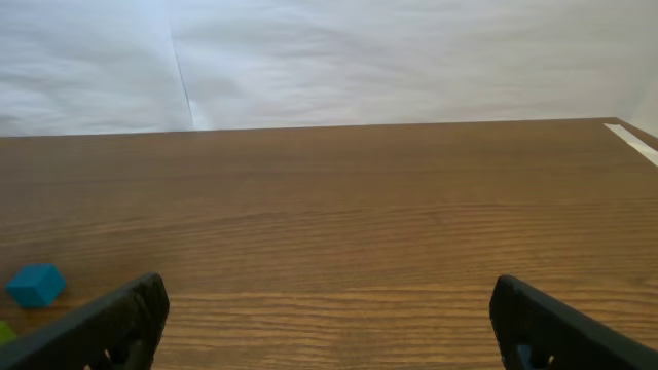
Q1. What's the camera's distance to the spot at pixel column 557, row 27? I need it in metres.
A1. 0.559

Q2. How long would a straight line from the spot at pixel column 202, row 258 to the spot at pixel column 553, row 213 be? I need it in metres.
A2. 0.412

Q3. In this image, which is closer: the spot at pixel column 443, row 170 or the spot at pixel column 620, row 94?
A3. spot at pixel column 443, row 170

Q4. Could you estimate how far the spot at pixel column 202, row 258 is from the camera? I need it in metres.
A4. 0.358

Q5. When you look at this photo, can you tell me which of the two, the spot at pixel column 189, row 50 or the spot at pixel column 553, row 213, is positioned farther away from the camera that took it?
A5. spot at pixel column 189, row 50

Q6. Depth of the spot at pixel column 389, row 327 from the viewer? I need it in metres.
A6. 0.280

